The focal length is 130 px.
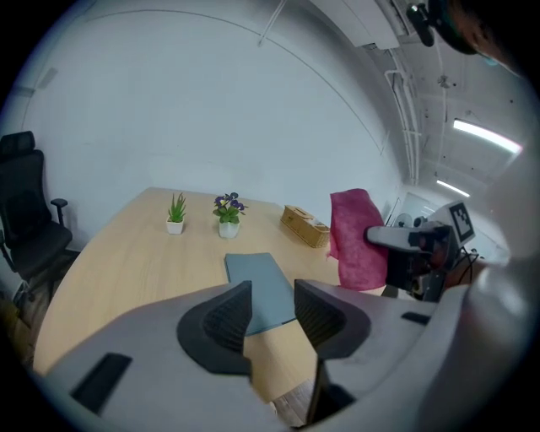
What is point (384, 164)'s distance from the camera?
2048mm

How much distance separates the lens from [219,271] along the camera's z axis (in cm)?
30.0

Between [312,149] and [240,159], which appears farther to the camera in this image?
[312,149]

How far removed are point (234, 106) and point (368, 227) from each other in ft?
3.57

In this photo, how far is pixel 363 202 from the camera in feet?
0.56

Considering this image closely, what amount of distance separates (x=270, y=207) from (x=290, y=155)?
551mm

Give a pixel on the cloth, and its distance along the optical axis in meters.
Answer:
(355,238), 0.162 meters

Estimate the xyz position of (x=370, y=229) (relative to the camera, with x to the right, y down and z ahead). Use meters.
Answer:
(0.142, 0.018, 0.153)

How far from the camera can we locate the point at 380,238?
14.0cm

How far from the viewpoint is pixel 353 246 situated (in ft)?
0.53

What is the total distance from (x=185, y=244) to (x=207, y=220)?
191 mm

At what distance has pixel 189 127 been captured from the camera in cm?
67.4

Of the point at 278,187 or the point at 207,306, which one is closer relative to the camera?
the point at 207,306

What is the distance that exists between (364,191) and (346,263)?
11.7 centimetres

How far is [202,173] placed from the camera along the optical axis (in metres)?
0.85

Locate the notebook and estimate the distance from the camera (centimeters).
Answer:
(251, 274), 31.1 centimeters

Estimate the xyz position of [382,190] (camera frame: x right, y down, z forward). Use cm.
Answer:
(264.9, -63.2, 241.1)

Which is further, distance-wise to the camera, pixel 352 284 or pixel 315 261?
pixel 315 261

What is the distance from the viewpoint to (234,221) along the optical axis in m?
0.41
